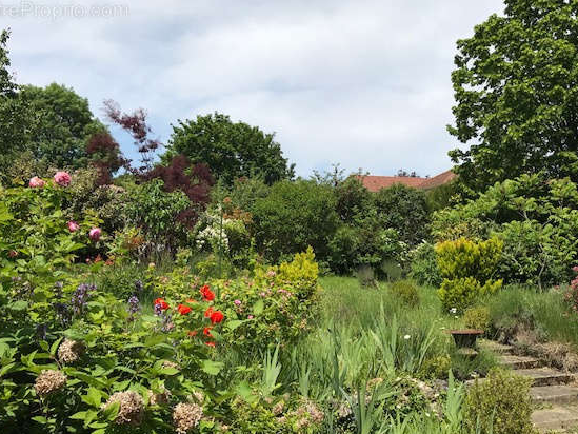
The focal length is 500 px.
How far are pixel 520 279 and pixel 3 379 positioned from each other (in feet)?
35.7

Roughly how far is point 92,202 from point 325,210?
7.40 m

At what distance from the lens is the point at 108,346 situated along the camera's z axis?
2.29 metres

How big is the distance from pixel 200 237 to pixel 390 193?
8.45 metres

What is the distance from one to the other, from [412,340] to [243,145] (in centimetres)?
3342

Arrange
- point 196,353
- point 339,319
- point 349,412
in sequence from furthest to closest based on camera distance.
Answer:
point 339,319 → point 349,412 → point 196,353

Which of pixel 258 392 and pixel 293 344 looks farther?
pixel 293 344

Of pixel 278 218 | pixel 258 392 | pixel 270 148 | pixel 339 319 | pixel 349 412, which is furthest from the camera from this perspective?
pixel 270 148

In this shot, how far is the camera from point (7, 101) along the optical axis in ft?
68.2

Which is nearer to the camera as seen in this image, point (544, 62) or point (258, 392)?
point (258, 392)

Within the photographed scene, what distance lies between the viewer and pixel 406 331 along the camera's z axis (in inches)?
203

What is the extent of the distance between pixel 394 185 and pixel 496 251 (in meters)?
9.45

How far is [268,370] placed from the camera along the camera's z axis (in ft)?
11.3

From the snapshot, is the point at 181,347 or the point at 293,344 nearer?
the point at 181,347

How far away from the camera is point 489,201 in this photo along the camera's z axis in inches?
524

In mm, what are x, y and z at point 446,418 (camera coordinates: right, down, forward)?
(1234, 1577, 3886)

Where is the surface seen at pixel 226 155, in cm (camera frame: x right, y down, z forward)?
(-460, -455, 3694)

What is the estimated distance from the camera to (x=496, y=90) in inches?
693

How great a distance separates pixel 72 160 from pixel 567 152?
31692 millimetres

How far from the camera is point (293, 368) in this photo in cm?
392

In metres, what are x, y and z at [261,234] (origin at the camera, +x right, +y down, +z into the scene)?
(-0.89, 0.57, 16.12)

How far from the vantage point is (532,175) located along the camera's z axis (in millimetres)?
15303

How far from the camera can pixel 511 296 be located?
7.97 meters
